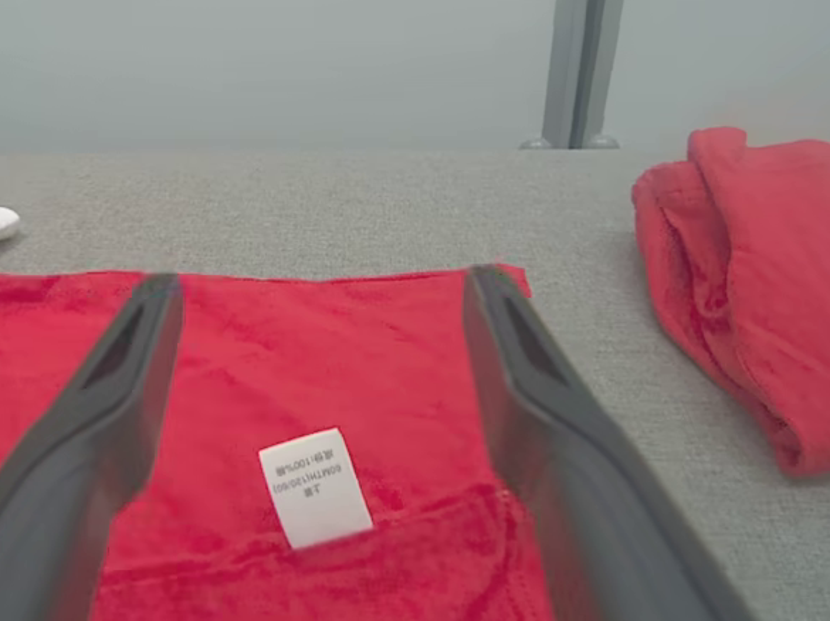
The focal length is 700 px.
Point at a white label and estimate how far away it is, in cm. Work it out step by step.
Position in the image: (310, 475)
Edges: (298, 439), (331, 539)
Size in pixels = sqrt((331 - 298)^2 + (539 - 439)^2) = 105 px
Actual size ≈ 3.1 cm
Depth = focal length * actual size / size in pixels = 700 * 3.1 / 105 = 20.7 cm
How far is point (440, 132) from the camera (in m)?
0.777
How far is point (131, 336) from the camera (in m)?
0.092
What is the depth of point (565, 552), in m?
0.069
